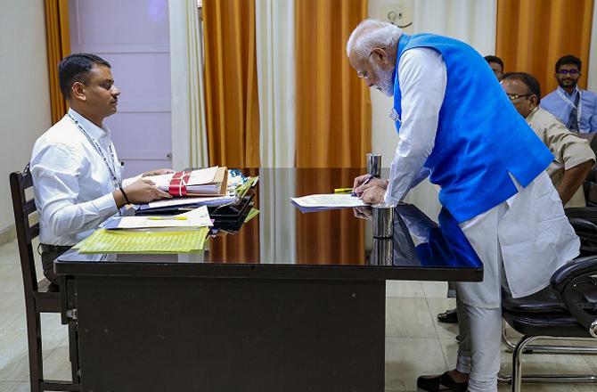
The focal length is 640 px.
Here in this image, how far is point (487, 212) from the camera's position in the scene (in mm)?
1796

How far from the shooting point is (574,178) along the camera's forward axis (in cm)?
292

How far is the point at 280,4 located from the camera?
465 cm

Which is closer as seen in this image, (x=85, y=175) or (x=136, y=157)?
(x=85, y=175)

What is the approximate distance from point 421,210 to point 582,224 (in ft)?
1.93

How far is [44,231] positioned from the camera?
7.05 ft

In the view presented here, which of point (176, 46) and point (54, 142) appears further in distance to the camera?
point (176, 46)

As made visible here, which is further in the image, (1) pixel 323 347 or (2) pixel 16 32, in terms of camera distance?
(2) pixel 16 32

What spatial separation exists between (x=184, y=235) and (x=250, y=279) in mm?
255

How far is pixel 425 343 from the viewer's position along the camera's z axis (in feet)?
9.05

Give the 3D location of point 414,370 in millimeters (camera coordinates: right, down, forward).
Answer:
(453, 679, 2514)

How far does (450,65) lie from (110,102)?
1254 millimetres

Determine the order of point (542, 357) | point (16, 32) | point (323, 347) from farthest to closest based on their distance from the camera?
point (16, 32), point (542, 357), point (323, 347)

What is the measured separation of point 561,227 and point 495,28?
299 centimetres

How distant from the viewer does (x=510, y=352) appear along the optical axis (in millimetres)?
2658

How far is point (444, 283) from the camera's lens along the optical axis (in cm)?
357

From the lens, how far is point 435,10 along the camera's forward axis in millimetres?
4520

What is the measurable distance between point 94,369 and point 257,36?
357 cm

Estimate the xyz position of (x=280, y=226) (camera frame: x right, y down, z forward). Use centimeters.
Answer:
(-5, 8, 177)

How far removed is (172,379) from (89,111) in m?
1.22

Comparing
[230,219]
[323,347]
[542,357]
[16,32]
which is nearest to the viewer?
[323,347]

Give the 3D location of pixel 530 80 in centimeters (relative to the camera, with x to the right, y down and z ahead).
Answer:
(106, -53, 294)

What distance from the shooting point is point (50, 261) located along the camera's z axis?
2.19 m
